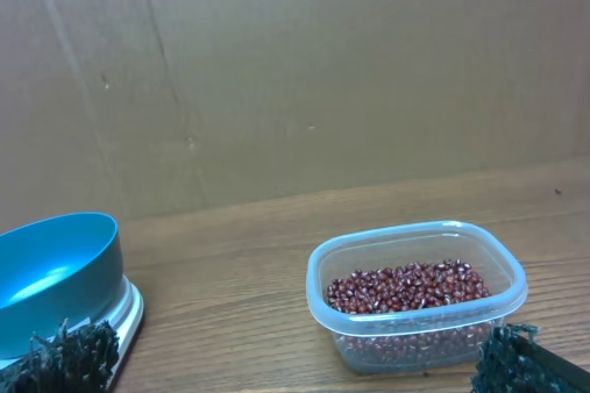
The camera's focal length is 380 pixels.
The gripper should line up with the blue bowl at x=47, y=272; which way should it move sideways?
left
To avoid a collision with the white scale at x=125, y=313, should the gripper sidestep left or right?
right
